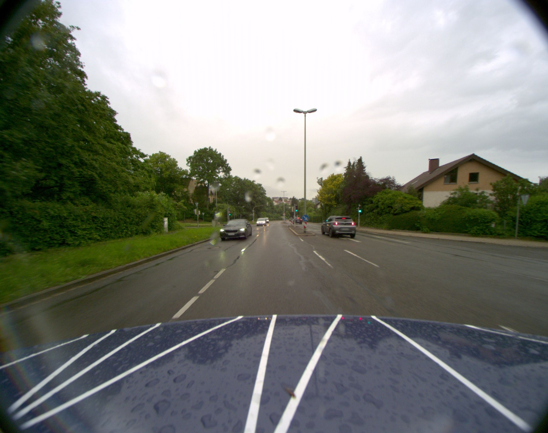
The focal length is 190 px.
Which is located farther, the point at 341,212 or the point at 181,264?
the point at 341,212

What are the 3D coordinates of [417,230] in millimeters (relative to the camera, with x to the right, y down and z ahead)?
(12823, 1037, 17291)

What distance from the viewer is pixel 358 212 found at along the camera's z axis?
92.1 feet

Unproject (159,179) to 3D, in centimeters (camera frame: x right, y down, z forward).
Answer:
(-3086, -1047, 5141)

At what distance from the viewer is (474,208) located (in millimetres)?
15206

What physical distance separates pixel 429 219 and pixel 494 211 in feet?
17.4

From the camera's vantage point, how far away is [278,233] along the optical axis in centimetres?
1929

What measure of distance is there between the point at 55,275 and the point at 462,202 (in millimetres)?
24548

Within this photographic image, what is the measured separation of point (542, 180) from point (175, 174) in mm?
93875

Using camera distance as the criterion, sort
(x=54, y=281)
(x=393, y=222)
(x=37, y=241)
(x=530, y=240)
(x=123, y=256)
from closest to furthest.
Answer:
(x=54, y=281) < (x=123, y=256) < (x=37, y=241) < (x=530, y=240) < (x=393, y=222)

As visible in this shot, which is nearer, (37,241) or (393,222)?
(37,241)

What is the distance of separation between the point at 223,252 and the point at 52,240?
746 centimetres

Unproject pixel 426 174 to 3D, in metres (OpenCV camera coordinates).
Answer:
(27.90, -8.20, 35.55)

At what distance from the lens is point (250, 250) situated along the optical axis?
9.86 m

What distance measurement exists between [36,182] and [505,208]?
2711 cm

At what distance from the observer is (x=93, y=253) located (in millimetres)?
6850

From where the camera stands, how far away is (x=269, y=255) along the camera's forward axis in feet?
27.6

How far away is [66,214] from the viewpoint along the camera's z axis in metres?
9.07

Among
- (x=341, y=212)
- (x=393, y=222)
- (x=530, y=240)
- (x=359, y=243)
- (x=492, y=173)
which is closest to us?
(x=359, y=243)

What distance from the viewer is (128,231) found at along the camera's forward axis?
13431 mm

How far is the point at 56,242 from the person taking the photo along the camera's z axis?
8791 mm

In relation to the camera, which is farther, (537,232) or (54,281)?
(537,232)

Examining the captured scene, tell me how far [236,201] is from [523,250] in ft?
221
